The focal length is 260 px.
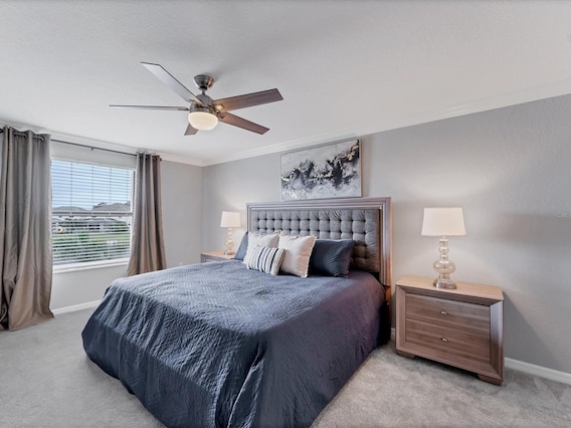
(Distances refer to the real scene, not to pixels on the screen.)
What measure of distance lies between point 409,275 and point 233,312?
2.00m

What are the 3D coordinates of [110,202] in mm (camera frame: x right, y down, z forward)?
(-2698, -177, 3898)

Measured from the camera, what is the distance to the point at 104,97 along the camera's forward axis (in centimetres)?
230

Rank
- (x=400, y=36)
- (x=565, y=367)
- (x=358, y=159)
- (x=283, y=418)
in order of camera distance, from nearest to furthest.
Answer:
(x=283, y=418) → (x=400, y=36) → (x=565, y=367) → (x=358, y=159)

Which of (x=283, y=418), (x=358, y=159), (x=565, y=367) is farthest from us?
(x=358, y=159)

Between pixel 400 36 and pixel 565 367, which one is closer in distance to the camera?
pixel 400 36

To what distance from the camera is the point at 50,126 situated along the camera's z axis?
9.88 ft

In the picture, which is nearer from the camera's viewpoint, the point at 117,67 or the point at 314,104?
the point at 117,67

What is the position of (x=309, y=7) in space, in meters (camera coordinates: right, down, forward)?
(0.12, -1.06, 1.36)

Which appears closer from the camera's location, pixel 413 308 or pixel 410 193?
pixel 413 308

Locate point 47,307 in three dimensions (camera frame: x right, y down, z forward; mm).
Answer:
(-2969, 1171, 3128)

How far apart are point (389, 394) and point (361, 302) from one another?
0.66 meters

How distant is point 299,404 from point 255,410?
34 cm

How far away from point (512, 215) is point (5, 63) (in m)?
4.11

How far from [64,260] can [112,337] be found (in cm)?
223

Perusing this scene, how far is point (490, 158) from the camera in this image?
2478 mm

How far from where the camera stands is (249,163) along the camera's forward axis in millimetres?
4302

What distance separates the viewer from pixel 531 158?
7.59 ft

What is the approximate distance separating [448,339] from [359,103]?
7.23ft

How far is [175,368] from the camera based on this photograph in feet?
5.04

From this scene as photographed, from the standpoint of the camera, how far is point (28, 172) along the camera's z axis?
2975 mm

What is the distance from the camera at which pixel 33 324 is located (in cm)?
295

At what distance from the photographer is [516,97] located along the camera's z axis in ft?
7.70
